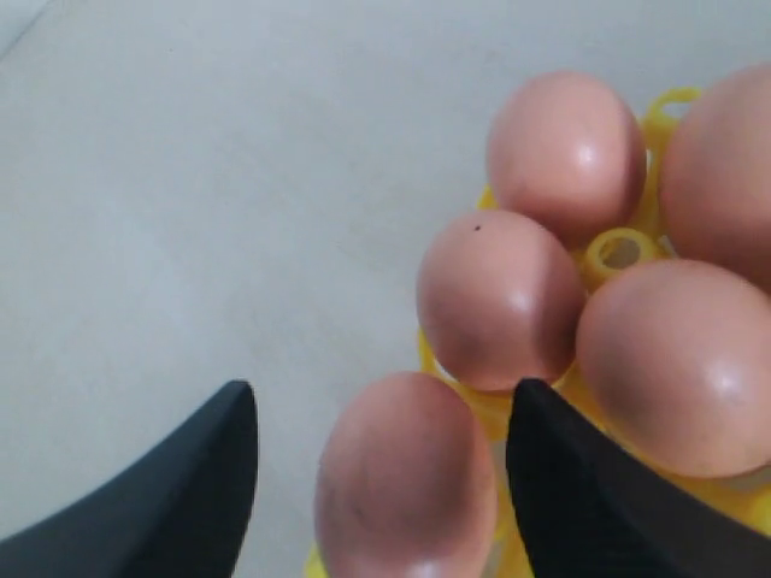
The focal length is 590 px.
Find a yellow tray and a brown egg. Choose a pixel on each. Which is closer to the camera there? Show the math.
Yellow tray: at (635, 237), depth ≈ 15.3 cm
Brown egg: at (676, 334), depth ≈ 11.8 cm
Compare the depths: 11.8 < 15.3
Closer to the camera: brown egg
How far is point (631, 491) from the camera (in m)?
0.079
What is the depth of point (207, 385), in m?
0.270
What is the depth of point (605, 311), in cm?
13.0
